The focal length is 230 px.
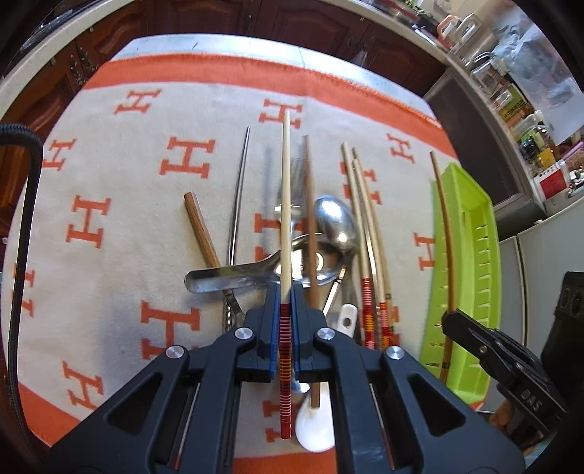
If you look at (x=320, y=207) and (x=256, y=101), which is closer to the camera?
(x=320, y=207)

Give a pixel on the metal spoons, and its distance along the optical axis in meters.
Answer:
[336,222], 0.191 meters

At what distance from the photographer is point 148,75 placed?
206 millimetres

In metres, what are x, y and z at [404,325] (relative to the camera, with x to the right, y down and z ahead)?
(0.116, 0.095, 0.182)

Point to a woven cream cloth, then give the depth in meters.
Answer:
[110, 174], 0.154 meters

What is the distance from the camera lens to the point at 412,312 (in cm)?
18.9

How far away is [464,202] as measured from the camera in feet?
0.890

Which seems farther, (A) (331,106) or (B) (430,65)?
(B) (430,65)

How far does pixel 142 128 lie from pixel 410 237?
1.011 ft

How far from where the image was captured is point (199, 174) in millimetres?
179

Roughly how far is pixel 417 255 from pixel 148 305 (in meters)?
0.258

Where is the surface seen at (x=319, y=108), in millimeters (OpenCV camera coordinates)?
(42, -151, 252)

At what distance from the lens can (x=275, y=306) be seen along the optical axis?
0.324 feet

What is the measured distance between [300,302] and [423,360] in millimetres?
177

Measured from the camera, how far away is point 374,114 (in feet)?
0.939

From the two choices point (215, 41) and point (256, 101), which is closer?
point (256, 101)

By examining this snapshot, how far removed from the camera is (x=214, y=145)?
7.59 inches

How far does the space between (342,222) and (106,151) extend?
0.240 meters

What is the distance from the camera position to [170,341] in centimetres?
12.9
